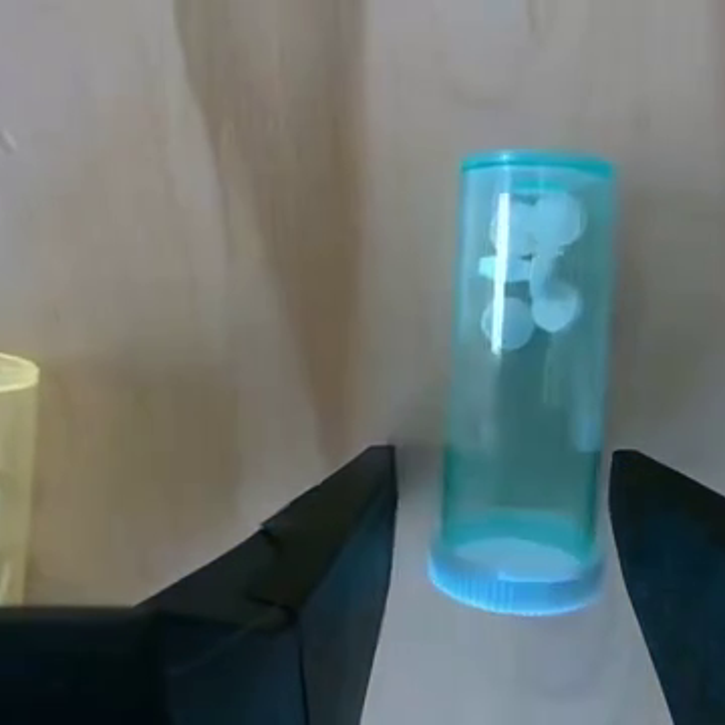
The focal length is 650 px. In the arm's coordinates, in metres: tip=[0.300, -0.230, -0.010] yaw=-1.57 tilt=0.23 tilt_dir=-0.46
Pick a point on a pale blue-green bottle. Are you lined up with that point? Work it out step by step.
Pale blue-green bottle: at (516, 560)
Going straight down, the gripper lands at: (515, 481)
Offset right in the picture ≈ -0.002 m
Offset up in the picture ≈ -0.008 m
Picture right, in the arm's axes = (cos(yaw), sin(yaw)) = (cos(-1.57), sin(-1.57)) = (0.001, -1.000)
Picture up, in the arm's axes = (-sin(yaw), cos(yaw)) = (1.000, 0.001)
Move = offset right · picture right + offset up · picture up = -0.002 · (0.001, -1.000) + (-0.008) · (1.000, 0.001) = (-0.008, 0.002) m
New position = tip + move = (0.300, -0.230) + (-0.008, 0.002) = (0.292, -0.228) m
Length of the move = √((-0.008)² + 0.002²) = 0.008 m
Lined up (within 0.02 m)? 0.008 < 0.02, so yes
